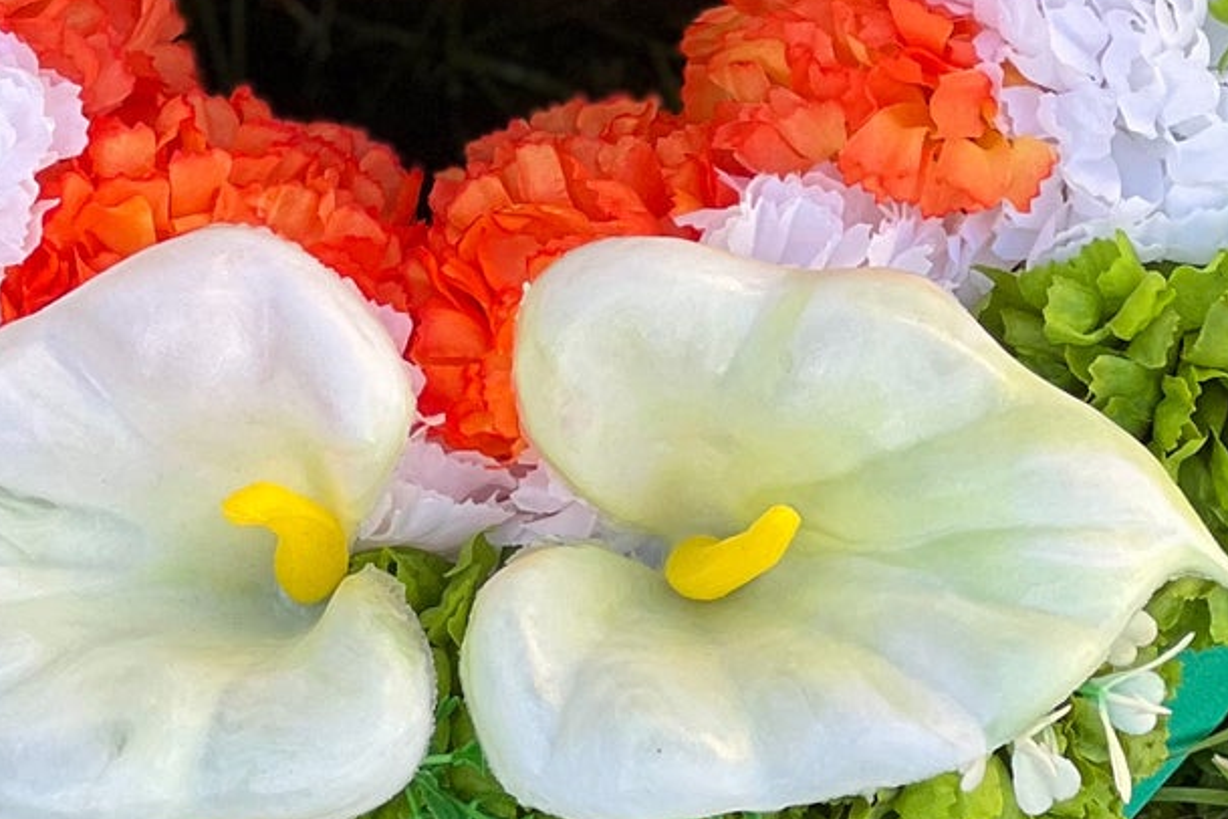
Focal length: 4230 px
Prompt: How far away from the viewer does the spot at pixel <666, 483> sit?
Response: Around 59.6cm.

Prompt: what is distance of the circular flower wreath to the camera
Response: Around 58.5cm.

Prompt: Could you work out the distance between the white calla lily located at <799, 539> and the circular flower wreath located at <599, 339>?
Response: Around 4.0cm.

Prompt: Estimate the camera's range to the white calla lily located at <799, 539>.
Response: Around 58.9cm.

